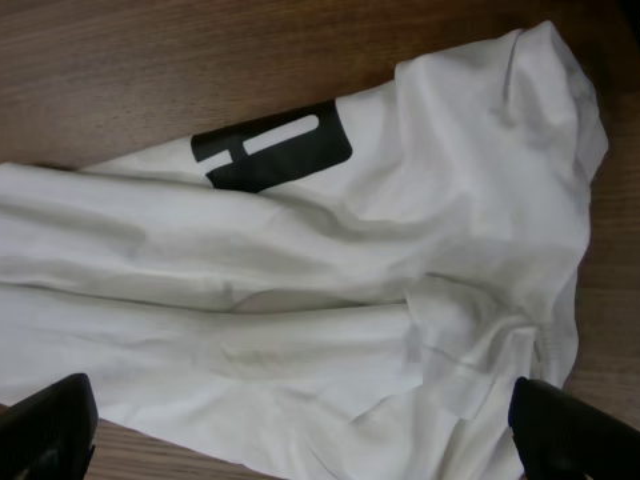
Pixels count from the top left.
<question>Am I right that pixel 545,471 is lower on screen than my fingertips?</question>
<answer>yes</answer>
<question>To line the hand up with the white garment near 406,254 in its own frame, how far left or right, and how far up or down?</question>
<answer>right: 1.7 inches, down: 0.8 inches</answer>
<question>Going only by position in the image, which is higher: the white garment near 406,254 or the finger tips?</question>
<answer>the white garment near 406,254</answer>
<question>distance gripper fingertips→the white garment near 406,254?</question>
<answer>4.9 inches</answer>
